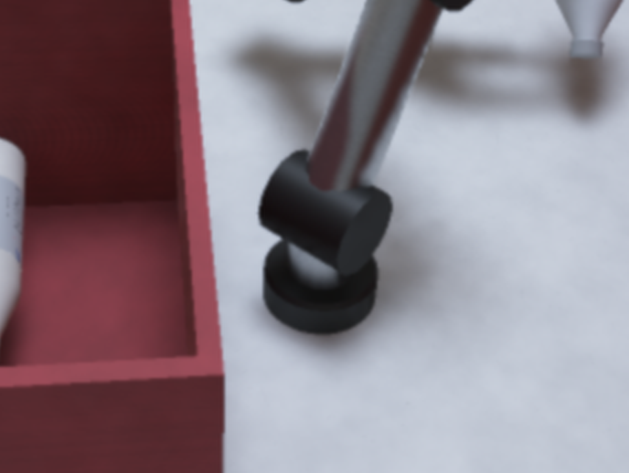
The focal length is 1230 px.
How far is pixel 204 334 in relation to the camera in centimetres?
67.9

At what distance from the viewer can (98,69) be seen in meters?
0.977

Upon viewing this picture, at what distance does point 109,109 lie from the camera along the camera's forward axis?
1.005m

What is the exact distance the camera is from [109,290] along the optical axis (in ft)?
3.276
